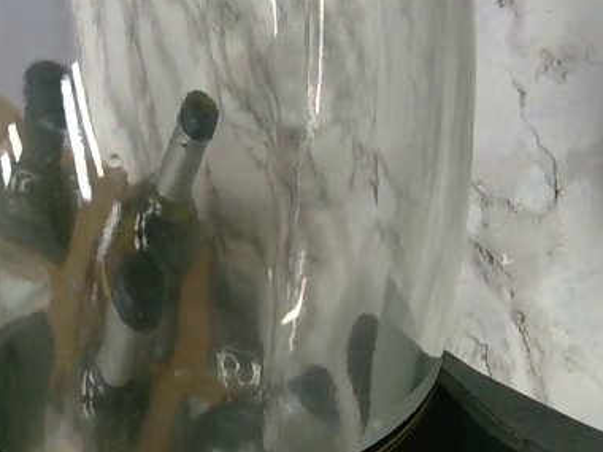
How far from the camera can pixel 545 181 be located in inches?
10.94

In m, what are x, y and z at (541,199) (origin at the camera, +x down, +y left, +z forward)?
(-0.011, -0.102, 0.280)

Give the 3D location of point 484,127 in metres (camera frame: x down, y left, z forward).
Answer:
(-0.044, -0.082, 0.294)

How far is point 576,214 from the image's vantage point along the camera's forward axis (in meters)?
0.270

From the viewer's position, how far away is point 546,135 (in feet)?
0.899

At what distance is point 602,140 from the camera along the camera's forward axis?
258 mm

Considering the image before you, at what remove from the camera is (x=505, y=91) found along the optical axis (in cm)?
28.4

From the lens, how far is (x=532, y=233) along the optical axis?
28.6 centimetres

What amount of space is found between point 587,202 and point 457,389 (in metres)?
0.190

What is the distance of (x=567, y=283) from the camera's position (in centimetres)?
27.8

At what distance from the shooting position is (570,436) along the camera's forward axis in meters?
0.082

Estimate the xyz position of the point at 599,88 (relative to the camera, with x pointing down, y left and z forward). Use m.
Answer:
(-0.053, -0.114, 0.256)

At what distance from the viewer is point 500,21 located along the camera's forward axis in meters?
0.281
